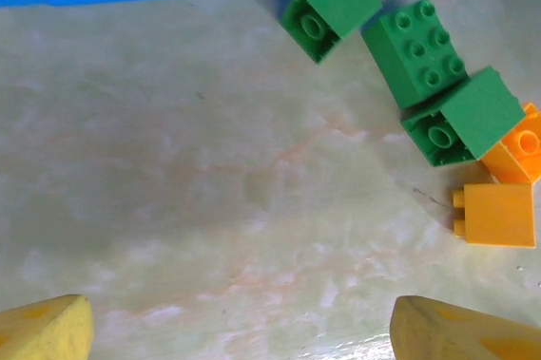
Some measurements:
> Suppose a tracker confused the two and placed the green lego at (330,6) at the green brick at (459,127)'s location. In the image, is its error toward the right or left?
right
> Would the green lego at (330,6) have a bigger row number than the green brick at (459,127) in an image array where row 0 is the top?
no
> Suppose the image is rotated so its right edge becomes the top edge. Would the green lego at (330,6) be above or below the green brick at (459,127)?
below
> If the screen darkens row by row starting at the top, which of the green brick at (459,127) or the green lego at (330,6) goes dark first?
the green lego
